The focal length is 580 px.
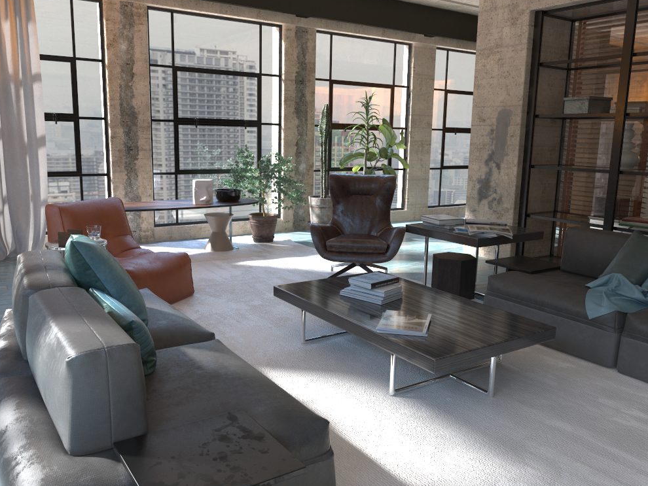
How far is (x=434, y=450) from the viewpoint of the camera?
2.45m

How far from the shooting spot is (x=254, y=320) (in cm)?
409

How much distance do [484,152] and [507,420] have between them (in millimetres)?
4174

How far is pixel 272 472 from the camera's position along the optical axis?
159cm

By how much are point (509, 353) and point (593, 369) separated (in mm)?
472

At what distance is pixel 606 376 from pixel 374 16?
20.3 ft

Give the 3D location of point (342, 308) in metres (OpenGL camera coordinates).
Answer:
(0.10, -0.38, -3.36)

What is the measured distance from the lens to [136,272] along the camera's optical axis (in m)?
4.11

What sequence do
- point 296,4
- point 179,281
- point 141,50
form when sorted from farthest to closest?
point 296,4
point 141,50
point 179,281

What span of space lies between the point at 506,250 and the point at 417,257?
3.11 feet

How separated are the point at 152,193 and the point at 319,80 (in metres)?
2.79

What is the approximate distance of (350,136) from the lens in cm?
843

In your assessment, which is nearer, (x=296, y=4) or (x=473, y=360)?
(x=473, y=360)

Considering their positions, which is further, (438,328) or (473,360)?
(438,328)

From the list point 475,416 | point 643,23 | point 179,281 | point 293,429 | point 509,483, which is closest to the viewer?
point 293,429

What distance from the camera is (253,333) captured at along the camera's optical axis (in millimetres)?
3810

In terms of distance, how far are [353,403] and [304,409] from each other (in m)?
0.88

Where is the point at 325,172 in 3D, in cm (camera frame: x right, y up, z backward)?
(2, 93, -767)

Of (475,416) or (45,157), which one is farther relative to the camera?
(45,157)

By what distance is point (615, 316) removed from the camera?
10.9 feet

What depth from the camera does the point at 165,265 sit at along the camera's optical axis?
4396 mm

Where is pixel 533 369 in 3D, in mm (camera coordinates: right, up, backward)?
(1206, -726, -3336)

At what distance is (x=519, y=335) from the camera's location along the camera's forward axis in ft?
9.73
